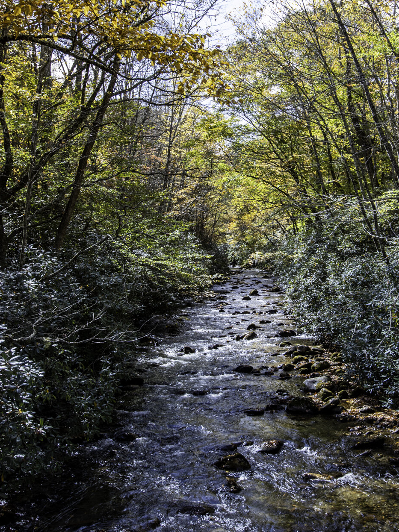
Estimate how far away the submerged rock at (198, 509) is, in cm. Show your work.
Opposite edges: (177, 510), (214, 509)
Physical size ≈ 38.7 cm
Size in pixels = √((214 - 177)² + (510 - 509)²) = 37 px
Focal length ≈ 420 px
Distance from the camera = focal length · physical size / size in pixels = 420 · 38.7 / 37 = 439.3 cm
